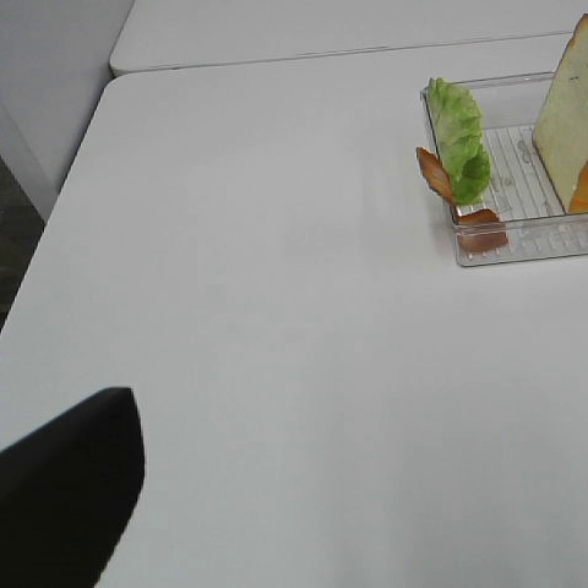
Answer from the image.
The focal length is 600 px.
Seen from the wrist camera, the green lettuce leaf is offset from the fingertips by 7 centimetres right.
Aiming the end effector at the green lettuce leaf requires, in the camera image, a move up.
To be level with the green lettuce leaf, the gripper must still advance 41 centimetres.
